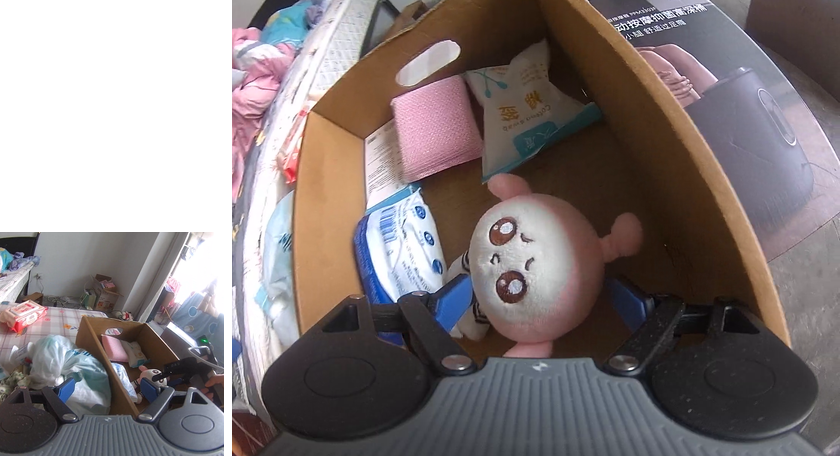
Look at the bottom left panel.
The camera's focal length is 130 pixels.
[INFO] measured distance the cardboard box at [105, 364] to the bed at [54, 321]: 34.7 cm.
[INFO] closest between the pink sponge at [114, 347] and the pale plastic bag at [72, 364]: The pale plastic bag.
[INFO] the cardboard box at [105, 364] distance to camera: 26.4 cm.
